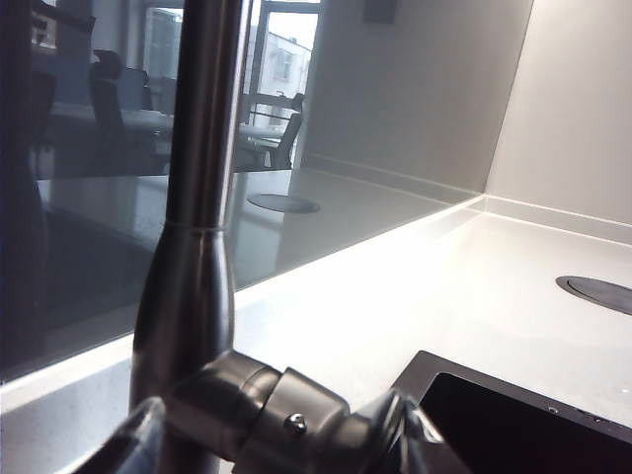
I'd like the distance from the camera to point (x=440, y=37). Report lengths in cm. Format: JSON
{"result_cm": 65}
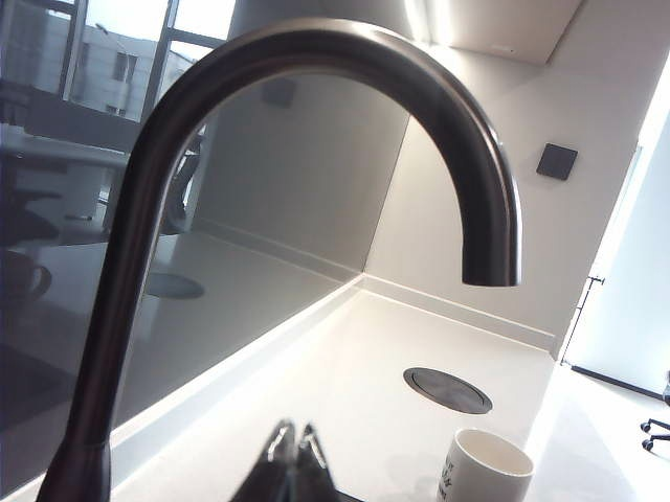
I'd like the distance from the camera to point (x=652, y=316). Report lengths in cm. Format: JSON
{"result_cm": 318}
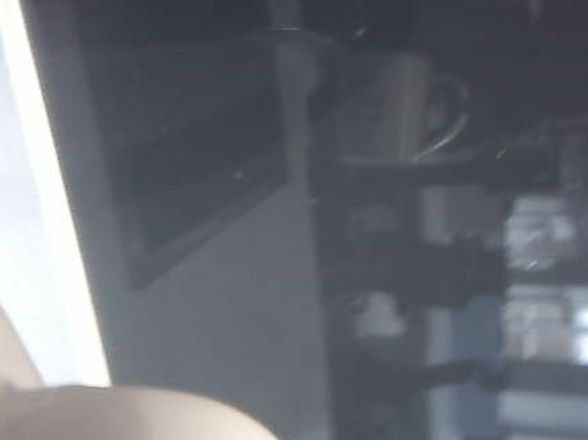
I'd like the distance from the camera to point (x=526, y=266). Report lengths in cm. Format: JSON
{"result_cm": 32}
